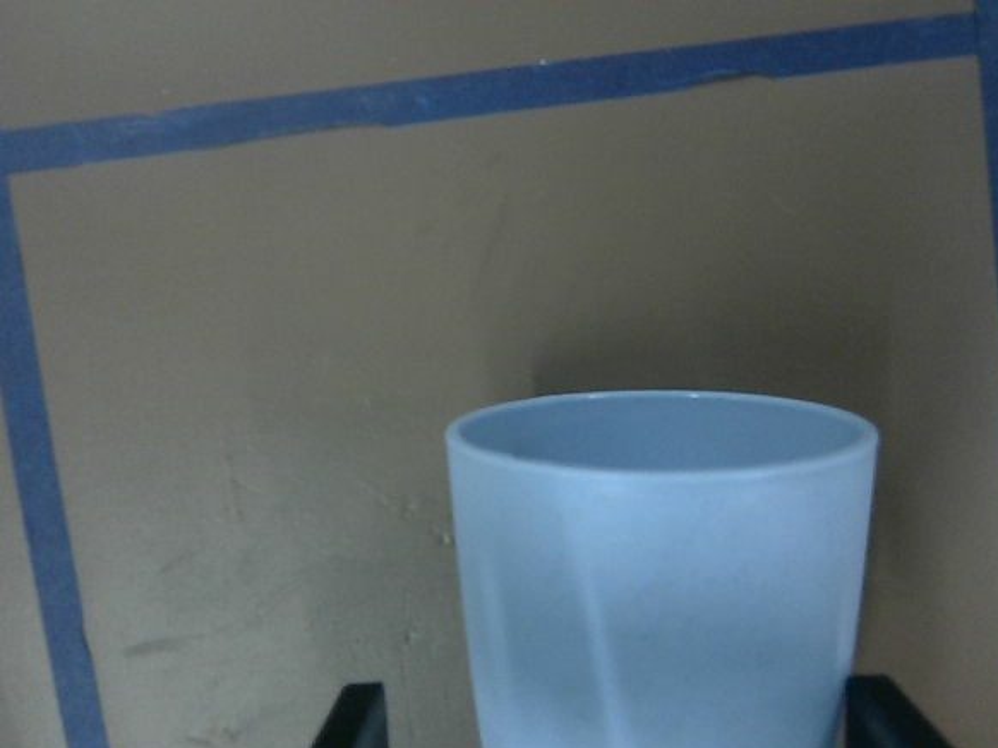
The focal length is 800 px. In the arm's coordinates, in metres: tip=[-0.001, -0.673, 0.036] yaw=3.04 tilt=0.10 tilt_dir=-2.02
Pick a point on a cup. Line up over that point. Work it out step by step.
Cup: pixel (661, 544)
Going straight down, the gripper lands at: (610, 699)
Error right in the image ~ 0.005 m
Error up in the image ~ 0.038 m
Image right, in the arm's axes = (cos(yaw), sin(yaw)) = (cos(3.04), sin(3.04)) = (-0.995, 0.101)
Image up, in the arm's axes = (-sin(yaw), cos(yaw)) = (-0.101, -0.995)
Move = error right * image right + error up * image up = 0.005 * (-0.995, 0.101) + 0.038 * (-0.101, -0.995) = (-0.009, -0.037) m
Goal = tip + move = (-0.001, -0.673) + (-0.009, -0.037) = (-0.010, -0.710) m
Length of the move = sqrt((-0.009)**2 + (-0.037)**2) = 0.038 m
Lined up before the move (within 0.02 m)? 0.038 >= 0.02, so no
